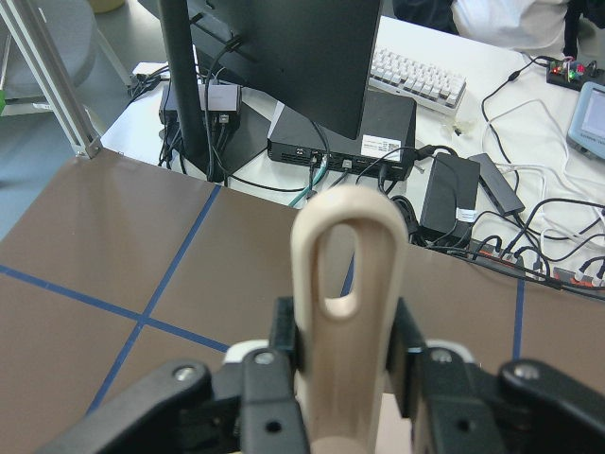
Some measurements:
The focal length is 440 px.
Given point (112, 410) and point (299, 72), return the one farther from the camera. point (299, 72)
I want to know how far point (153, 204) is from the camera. about 68.4 centimeters
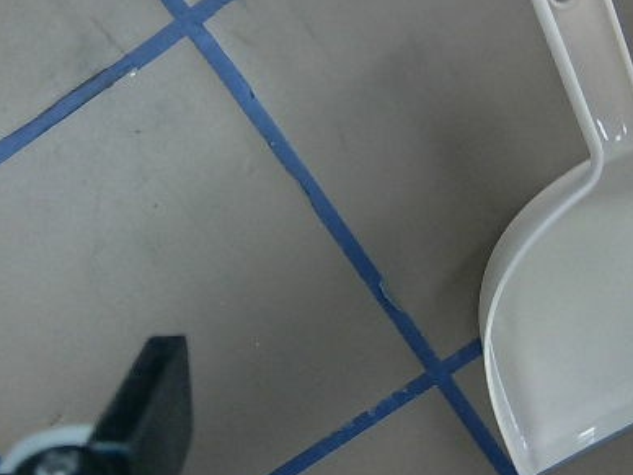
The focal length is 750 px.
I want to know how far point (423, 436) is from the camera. about 43.0 centimeters
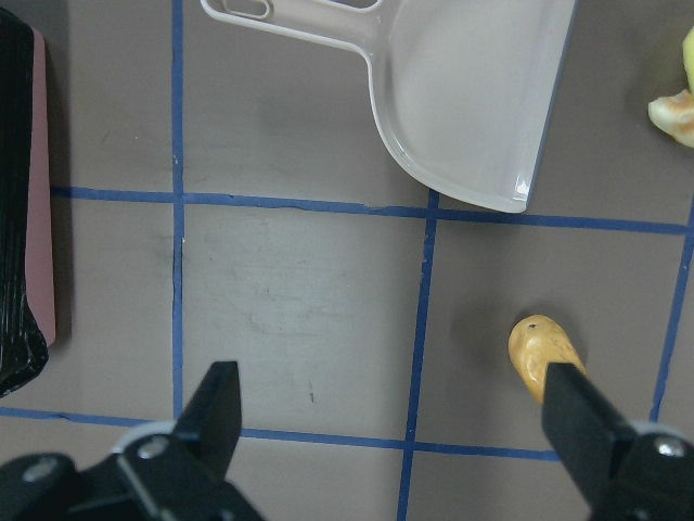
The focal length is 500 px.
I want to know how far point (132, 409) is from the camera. about 49.6 centimeters
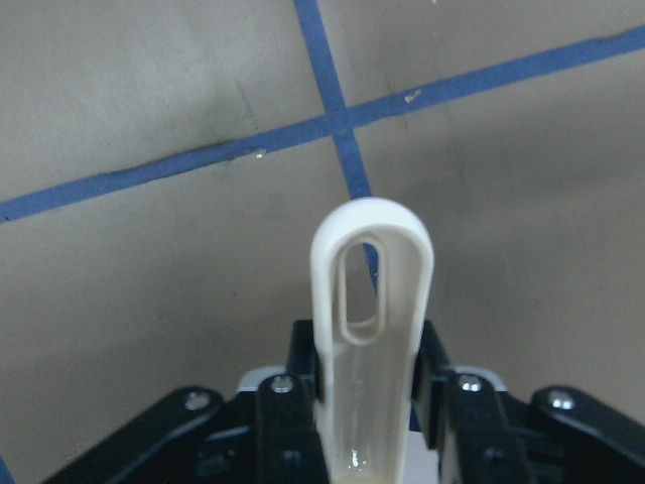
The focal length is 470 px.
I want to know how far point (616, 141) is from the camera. about 21.7 centimeters
